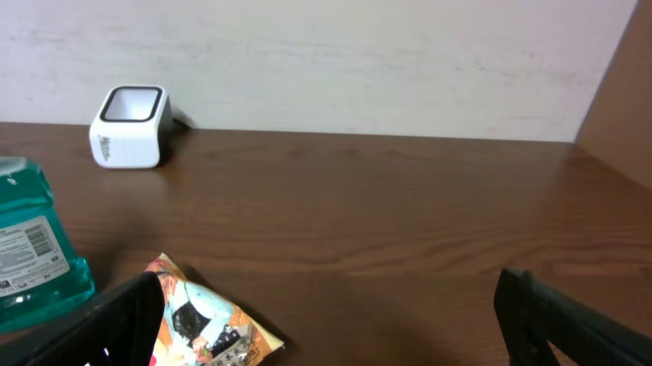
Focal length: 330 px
Pulled directly away from the camera, would the white barcode scanner lead the way ahead of the teal mouthwash bottle seen at <46, 280>?
Options: yes | no
-> yes
Assuming the teal mouthwash bottle seen at <46, 280> and the white barcode scanner were identical in real size, which would cover more pixels, the white barcode scanner or the teal mouthwash bottle seen at <46, 280>?
Options: the teal mouthwash bottle | the white barcode scanner
-> the teal mouthwash bottle
Sweeping your eyes across from the right edge, would the yellow snack bag seen at <211, 336> be seen before or after the midpoint?
Options: after | before
-> after
